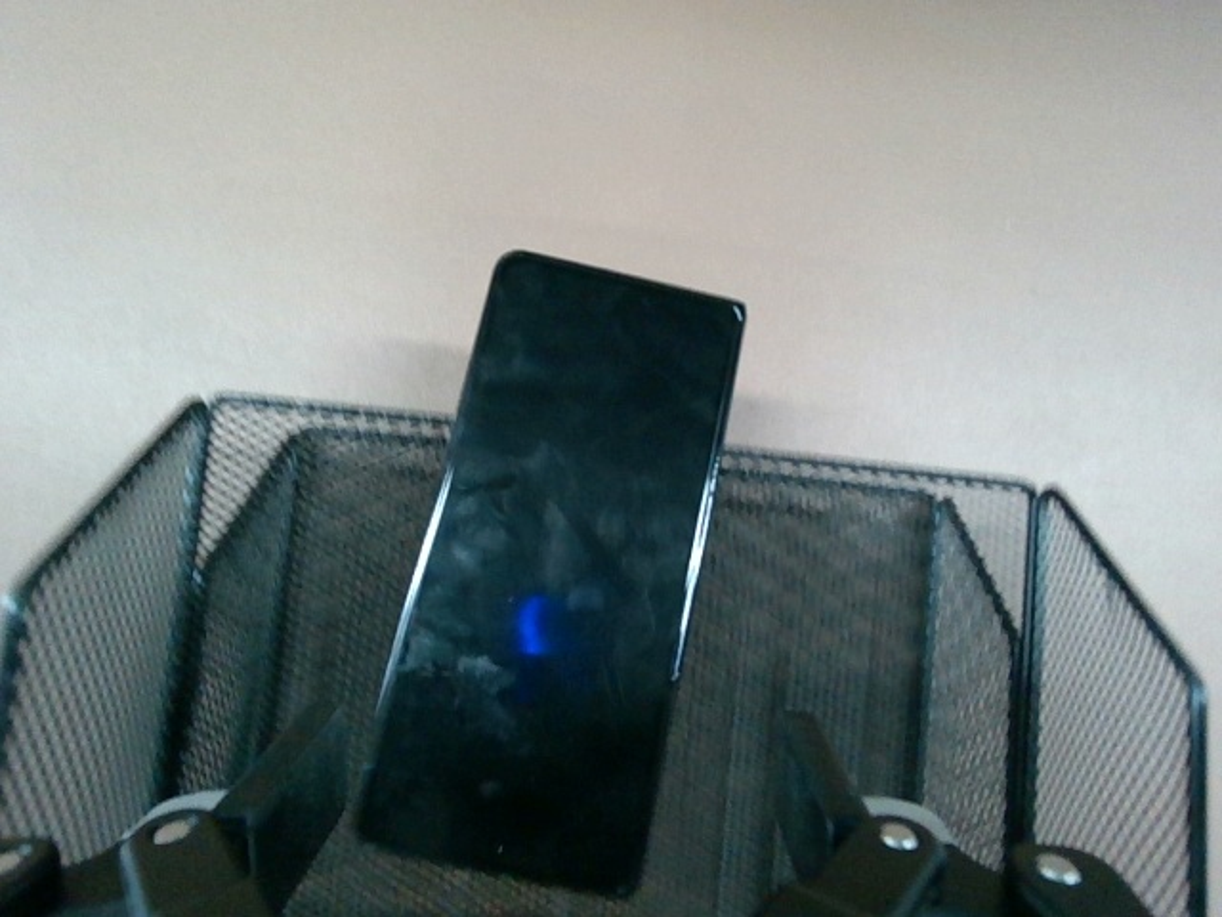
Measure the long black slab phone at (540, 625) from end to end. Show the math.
True size ≈ 14.1 cm
Opposite edges: (493, 874), (608, 272)
Size in the image = √((608 - 493)² + (874 - 272)²) = 613 px
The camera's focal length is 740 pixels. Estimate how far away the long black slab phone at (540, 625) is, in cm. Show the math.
Distance from the camera = focal length × true size / size in the image = 740 × 14.1 / 613 = 17.0 cm
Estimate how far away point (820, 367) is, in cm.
29.0
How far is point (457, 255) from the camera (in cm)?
28.0
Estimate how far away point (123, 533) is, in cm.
16.7
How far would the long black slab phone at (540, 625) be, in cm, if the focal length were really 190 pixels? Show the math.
Distance from the camera = focal length × true size / size in the image = 190 × 14.1 / 613 = 4.4 cm
